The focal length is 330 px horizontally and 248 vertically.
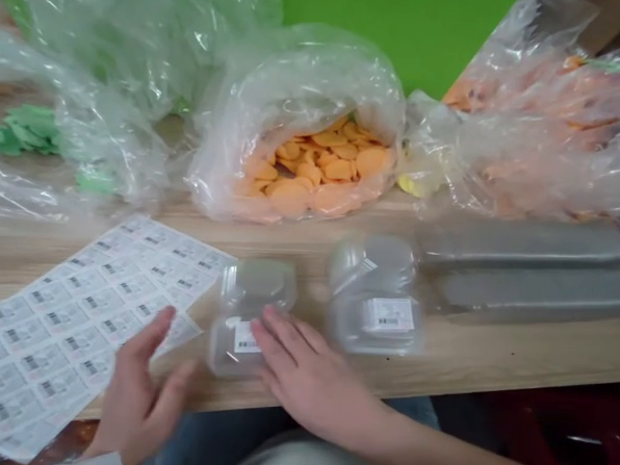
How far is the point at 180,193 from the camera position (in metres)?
0.462

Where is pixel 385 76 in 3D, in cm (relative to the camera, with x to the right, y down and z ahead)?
(8.1, -22.2, 38.7)

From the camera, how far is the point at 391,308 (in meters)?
0.305

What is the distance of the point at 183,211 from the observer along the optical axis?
45.4 cm

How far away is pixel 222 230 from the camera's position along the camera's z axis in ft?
1.464

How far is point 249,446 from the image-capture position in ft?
1.111

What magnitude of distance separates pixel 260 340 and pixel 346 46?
0.395 metres

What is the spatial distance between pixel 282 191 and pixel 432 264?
0.248 meters

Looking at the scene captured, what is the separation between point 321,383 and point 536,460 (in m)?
1.061

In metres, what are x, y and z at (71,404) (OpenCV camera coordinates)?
(-0.230, 0.219, 0.284)

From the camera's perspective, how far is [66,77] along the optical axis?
1.276 feet

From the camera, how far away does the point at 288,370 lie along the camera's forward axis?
0.262m

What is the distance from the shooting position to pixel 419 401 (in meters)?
0.429

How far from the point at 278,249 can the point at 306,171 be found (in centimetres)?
17.1

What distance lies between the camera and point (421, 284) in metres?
0.395

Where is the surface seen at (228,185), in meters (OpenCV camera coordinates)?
(-0.100, -0.074, 0.407)
